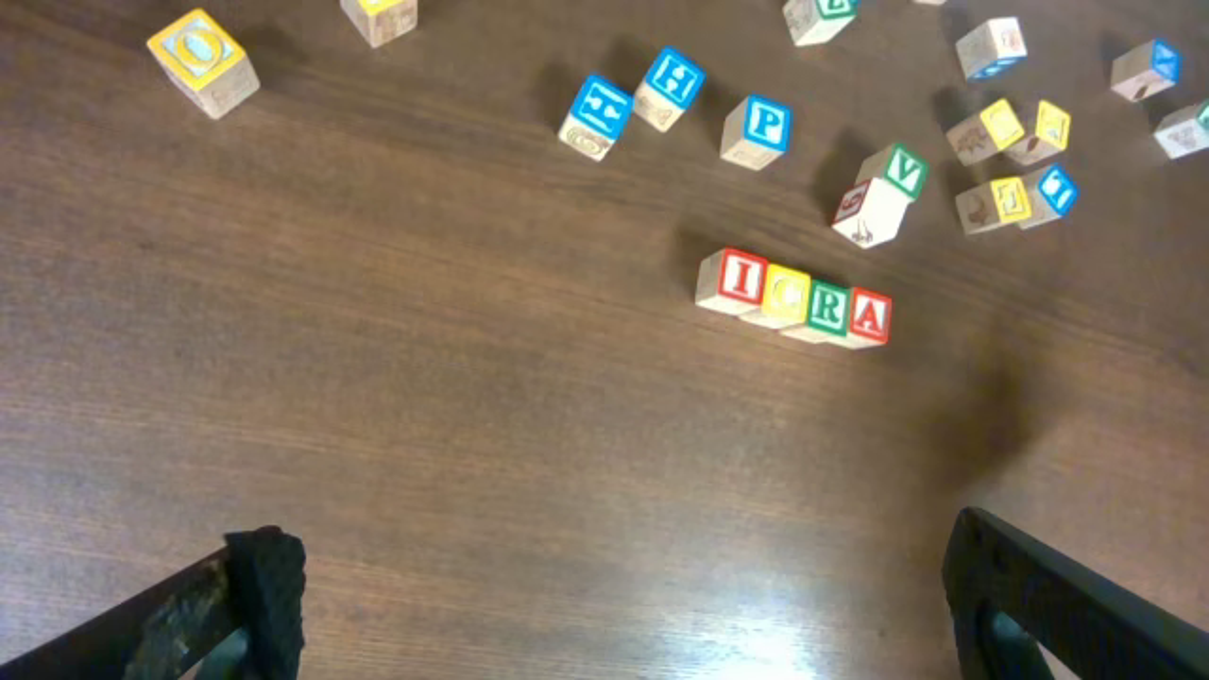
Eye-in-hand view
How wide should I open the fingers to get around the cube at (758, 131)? About 4.3cm.
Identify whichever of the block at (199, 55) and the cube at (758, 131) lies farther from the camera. The cube.
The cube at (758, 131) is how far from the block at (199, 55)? About 29.9cm.
